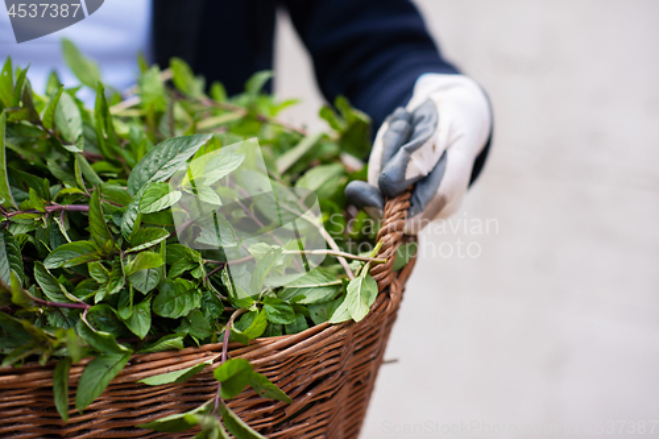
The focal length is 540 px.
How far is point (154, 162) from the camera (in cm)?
30.7
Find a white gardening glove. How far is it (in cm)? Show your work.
Pixel: (427, 149)
Endpoints: (376, 215), (472, 81)
Size in pixels = √((472 − 376)² + (215 − 81)²) = 165 px
Actual size ≈ 12.0 cm
Distance = focal length × actual size ÷ size in pixels = 540 × 12.0 ÷ 165 = 39.3 cm
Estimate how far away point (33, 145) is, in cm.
35.6
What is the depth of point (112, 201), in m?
0.31
